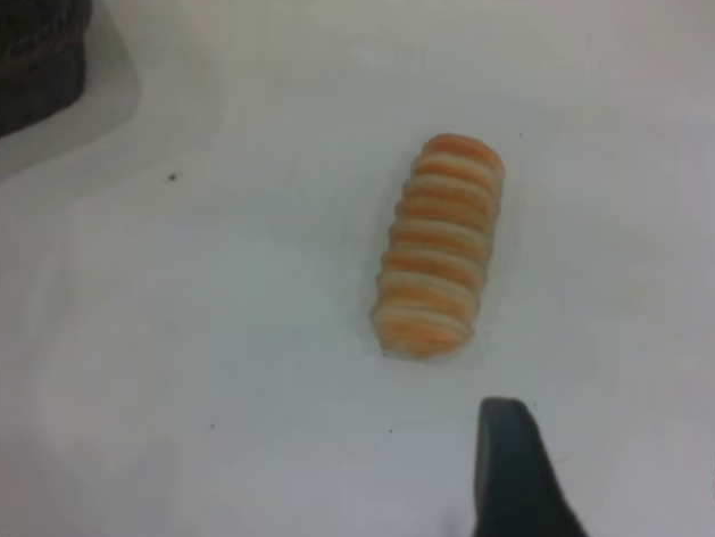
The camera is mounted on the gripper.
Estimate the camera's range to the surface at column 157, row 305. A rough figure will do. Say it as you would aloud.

forty-four centimetres

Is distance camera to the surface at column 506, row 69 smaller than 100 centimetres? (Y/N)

Y

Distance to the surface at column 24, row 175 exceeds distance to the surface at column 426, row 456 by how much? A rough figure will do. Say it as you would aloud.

seven centimetres

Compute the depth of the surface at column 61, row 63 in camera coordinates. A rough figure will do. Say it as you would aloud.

forty-five centimetres

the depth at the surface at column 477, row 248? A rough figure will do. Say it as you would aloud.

forty-one centimetres

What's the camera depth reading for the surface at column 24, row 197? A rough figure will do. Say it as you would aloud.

forty-seven centimetres

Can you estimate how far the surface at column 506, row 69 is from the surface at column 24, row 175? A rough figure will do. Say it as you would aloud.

thirty-four centimetres

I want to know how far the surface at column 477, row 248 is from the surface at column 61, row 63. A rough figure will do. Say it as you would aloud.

twenty-nine centimetres

